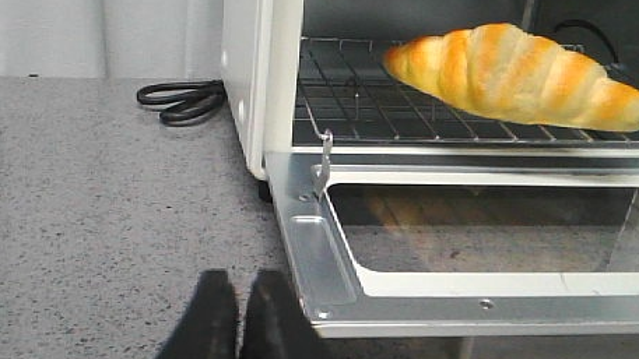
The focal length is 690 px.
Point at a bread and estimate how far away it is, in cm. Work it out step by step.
Position in the image: (497, 71)
Endpoints: (505, 119), (533, 36)
Size in the image = sqrt((533 - 505)^2 + (119 - 36)^2) = 88 px
Real size: about 5.3 cm
Distance from the camera = focal length * real size / size in the image = 690 * 5.3 / 88 = 41.6 cm
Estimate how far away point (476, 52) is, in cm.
41.3
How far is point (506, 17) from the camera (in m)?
0.626
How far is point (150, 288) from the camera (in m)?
0.367
